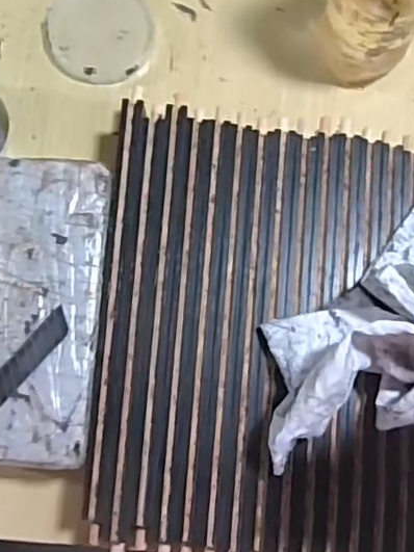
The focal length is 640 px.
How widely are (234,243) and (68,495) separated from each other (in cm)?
21.6

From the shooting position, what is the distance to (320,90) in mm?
527

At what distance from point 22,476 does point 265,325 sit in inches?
8.28

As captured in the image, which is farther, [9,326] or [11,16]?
[11,16]

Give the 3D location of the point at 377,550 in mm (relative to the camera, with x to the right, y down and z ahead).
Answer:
(111, 178, 398)

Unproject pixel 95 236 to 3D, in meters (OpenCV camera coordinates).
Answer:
(-0.074, -0.026, 0.430)

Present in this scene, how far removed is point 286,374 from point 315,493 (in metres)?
0.081

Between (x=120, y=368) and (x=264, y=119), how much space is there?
20.8cm

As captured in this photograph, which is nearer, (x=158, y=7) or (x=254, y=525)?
(x=254, y=525)

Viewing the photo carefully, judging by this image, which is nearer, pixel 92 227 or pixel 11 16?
pixel 92 227

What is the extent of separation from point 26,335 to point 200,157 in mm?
169

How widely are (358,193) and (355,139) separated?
0.040 meters

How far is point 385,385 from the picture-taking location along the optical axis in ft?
1.327

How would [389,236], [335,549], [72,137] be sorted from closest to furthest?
[335,549] → [389,236] → [72,137]

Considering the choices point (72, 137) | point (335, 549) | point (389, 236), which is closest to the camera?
point (335, 549)

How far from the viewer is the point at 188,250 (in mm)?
442

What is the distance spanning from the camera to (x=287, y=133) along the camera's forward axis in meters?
0.459

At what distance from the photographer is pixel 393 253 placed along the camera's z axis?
434mm

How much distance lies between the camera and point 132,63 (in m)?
0.520

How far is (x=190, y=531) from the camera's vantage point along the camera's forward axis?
0.402 meters

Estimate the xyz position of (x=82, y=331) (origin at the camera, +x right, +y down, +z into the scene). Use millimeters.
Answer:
(-81, 36, 418)

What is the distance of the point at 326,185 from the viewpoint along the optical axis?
1.480 ft

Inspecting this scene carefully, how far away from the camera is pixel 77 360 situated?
413mm
